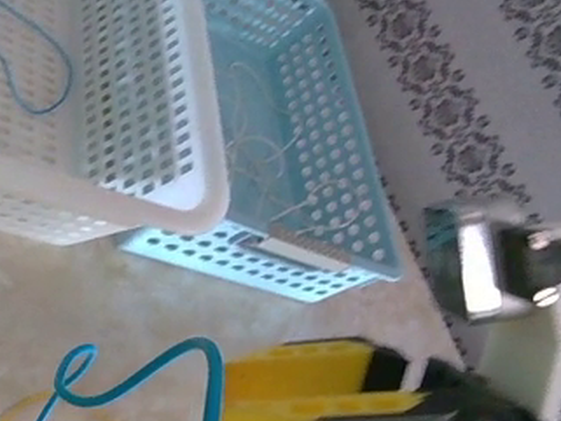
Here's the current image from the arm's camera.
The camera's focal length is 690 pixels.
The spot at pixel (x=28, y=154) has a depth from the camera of 41 cm.
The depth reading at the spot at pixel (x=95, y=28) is 47 cm.
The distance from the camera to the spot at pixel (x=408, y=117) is 82 cm.
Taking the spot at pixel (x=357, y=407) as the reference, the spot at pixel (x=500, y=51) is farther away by 55 cm.
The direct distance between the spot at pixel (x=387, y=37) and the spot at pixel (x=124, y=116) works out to 49 cm.
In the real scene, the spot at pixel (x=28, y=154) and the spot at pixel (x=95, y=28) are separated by 12 cm, point to point.
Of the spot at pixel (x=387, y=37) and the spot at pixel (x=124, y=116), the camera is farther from the spot at pixel (x=387, y=37).
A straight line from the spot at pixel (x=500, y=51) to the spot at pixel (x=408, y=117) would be 12 cm long.
